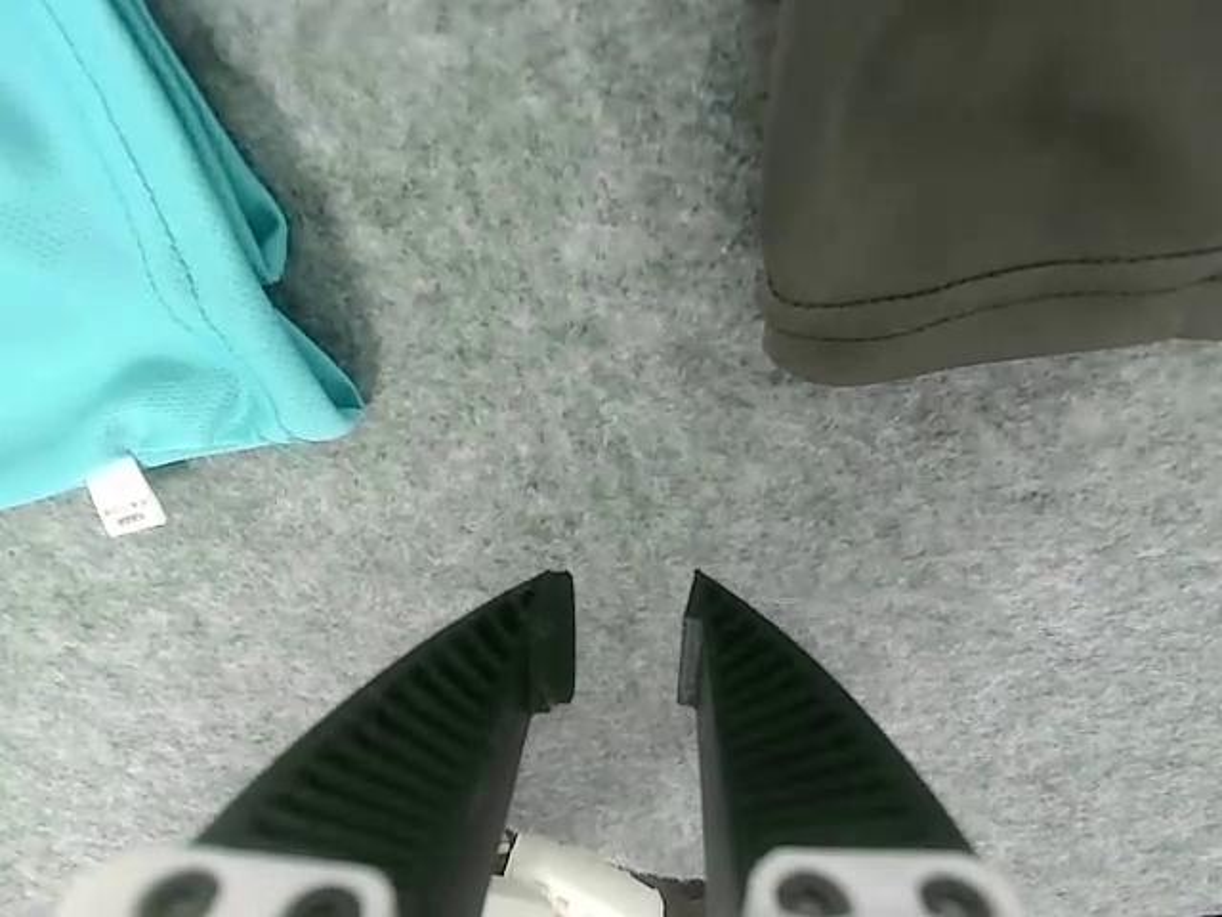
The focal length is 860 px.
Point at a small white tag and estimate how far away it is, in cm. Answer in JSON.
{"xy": [128, 507], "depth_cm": 18.2}
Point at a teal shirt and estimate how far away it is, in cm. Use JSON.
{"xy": [146, 344], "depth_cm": 16.6}
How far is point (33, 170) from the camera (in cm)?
14.2
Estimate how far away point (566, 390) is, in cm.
17.1
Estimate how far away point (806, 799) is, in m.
0.087
